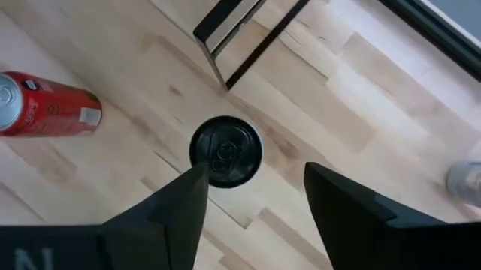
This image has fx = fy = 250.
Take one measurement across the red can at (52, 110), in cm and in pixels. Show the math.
Real size ≈ 6.0 cm
Opposite edges: (52, 81), (52, 136)
Apparent size = 136 - 81 = 55 px
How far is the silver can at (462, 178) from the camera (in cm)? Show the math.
Real size ≈ 5.2 cm
Opposite edges: (462, 161), (462, 202)
Apparent size = 202 - 161 = 41 px
Depth = focal length · real size / apparent size = 250 · 5.2 / 41 = 31.7 cm
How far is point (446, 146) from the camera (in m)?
0.326
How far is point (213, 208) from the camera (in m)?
0.336
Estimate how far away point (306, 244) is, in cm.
33.1
